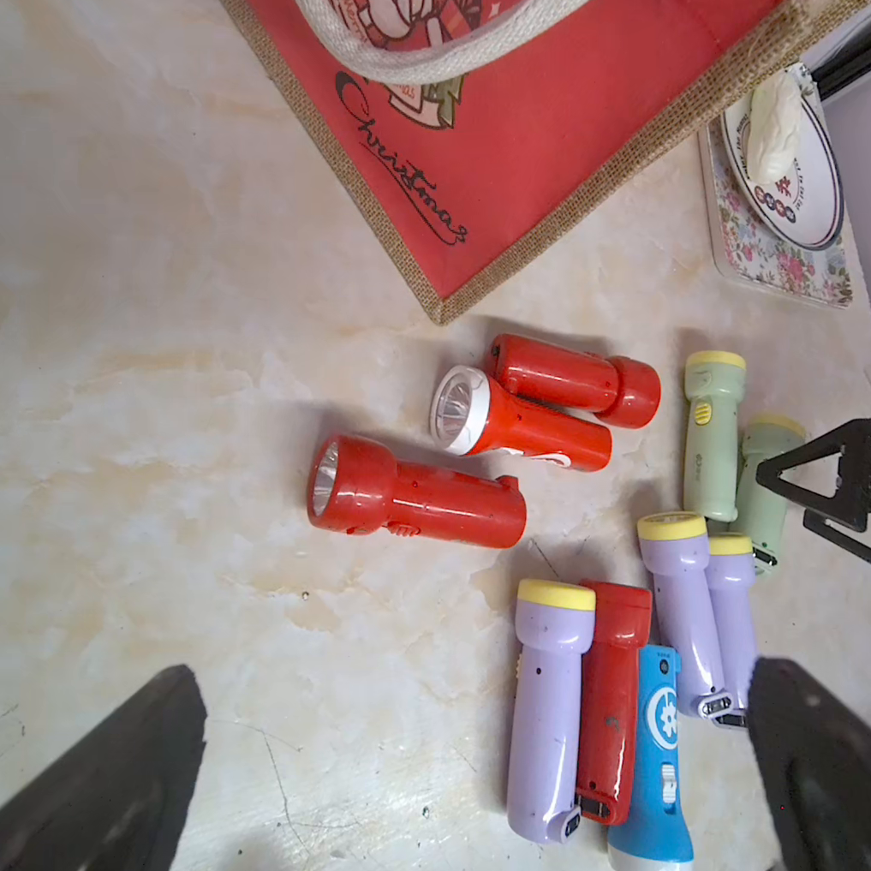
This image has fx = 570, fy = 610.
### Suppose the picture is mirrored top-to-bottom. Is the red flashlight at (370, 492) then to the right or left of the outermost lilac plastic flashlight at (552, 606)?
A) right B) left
B

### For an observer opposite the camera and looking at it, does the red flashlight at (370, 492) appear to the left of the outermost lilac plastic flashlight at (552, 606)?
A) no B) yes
A

